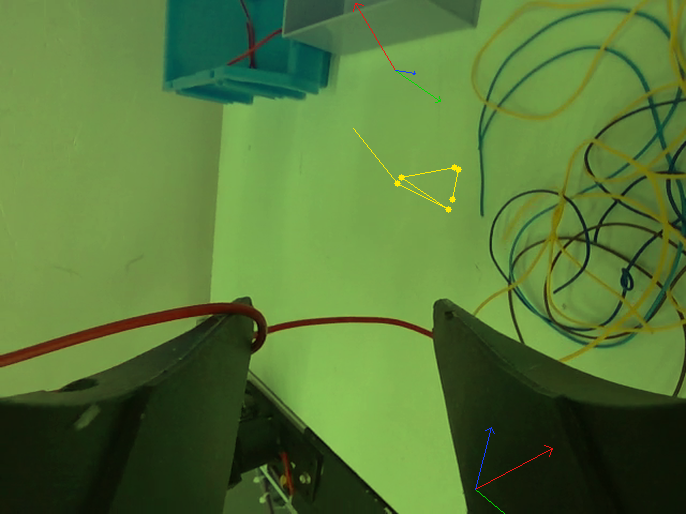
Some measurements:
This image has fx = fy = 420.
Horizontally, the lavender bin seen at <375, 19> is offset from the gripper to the right.
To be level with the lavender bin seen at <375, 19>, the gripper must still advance 27cm.
